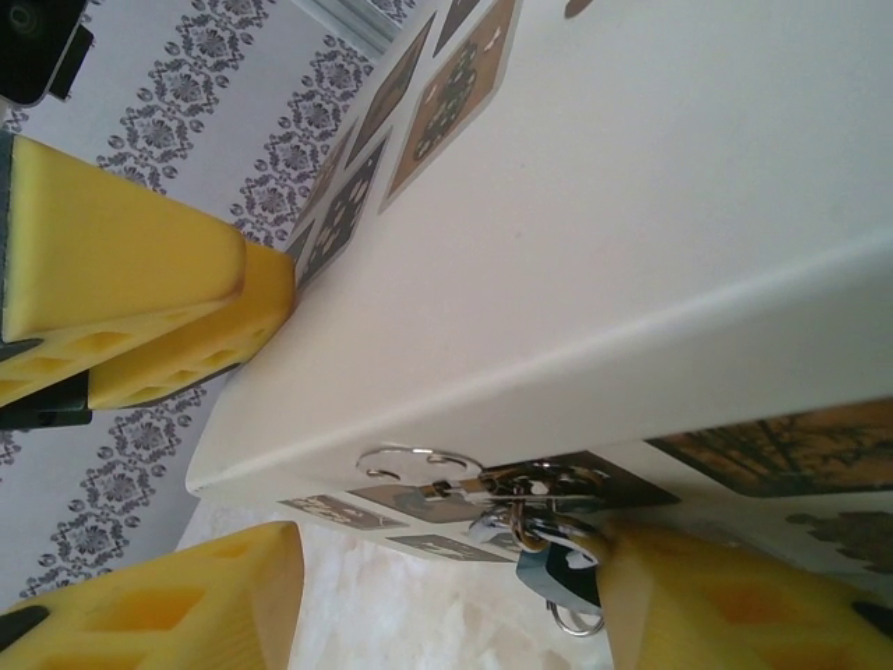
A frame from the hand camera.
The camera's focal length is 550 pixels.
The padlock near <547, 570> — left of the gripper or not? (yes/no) no
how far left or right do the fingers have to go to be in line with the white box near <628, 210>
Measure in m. 0.015 right
